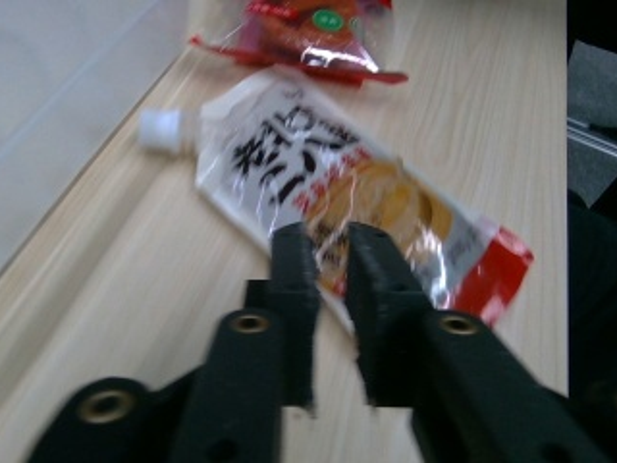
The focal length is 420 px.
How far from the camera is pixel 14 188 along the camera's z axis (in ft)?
0.44

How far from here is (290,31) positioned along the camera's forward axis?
0.726 feet

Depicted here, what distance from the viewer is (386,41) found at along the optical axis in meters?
0.27

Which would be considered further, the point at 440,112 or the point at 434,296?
the point at 440,112

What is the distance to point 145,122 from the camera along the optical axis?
0.18m

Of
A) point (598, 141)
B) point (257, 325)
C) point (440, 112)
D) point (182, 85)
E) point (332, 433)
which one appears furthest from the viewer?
point (598, 141)

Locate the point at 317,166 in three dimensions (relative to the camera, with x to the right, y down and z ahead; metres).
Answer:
(0.004, -0.028, 0.182)

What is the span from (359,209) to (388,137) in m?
0.07

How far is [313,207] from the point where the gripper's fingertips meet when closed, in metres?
0.06

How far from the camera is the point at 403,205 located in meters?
0.18

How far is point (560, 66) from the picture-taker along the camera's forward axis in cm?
28.5

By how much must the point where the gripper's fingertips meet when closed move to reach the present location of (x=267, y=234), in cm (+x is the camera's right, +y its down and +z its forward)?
(-2.3, -0.5, 6.0)

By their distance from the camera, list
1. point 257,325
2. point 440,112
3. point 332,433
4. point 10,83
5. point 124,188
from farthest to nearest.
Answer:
point 440,112 > point 124,188 > point 332,433 > point 10,83 > point 257,325

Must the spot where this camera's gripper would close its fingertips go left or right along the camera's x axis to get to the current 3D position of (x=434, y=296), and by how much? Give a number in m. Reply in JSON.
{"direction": "right", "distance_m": 0.042}

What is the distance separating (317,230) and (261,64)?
0.12 m

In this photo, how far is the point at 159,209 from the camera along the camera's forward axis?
0.582 feet

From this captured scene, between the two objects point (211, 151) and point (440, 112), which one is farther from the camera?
point (440, 112)

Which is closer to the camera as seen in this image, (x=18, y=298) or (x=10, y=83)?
(x=10, y=83)

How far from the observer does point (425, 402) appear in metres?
0.07

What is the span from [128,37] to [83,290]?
10.3cm

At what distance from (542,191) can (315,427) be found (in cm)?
16.8

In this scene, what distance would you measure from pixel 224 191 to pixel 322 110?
0.07 metres

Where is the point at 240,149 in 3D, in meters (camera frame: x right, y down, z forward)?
(-0.031, -0.036, 0.184)

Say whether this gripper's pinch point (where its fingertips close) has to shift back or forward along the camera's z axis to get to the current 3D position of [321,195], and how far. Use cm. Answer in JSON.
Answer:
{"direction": "forward", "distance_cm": 6.3}

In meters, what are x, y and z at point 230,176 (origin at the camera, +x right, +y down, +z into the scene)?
(-0.034, -0.024, 0.179)

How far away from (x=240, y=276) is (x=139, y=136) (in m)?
0.08

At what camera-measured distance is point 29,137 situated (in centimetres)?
13.0
